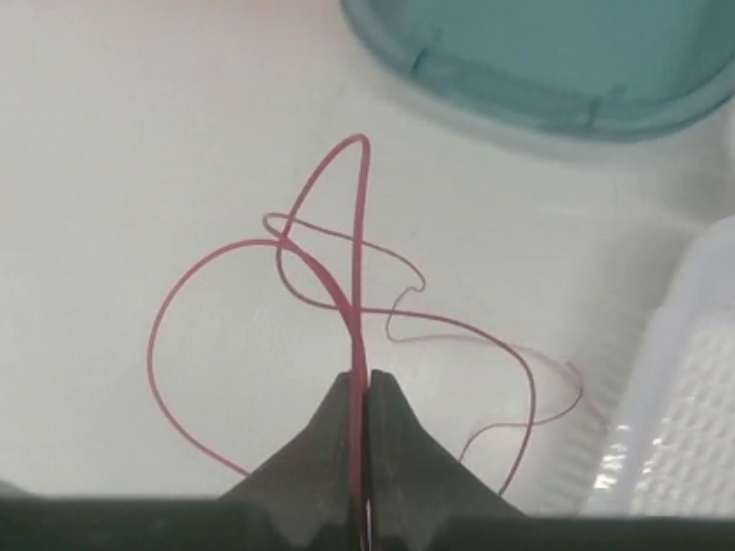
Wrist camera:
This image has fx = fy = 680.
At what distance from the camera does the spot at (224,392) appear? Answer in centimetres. Approximately 45.7 centimetres.
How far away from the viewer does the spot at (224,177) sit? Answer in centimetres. Approximately 48.4 centimetres.
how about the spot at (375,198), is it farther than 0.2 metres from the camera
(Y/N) Y.
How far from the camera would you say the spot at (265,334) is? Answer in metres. Approximately 0.460 metres.
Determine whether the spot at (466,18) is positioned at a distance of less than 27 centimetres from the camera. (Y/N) N.
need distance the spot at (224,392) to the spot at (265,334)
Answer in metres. Approximately 0.047 metres.
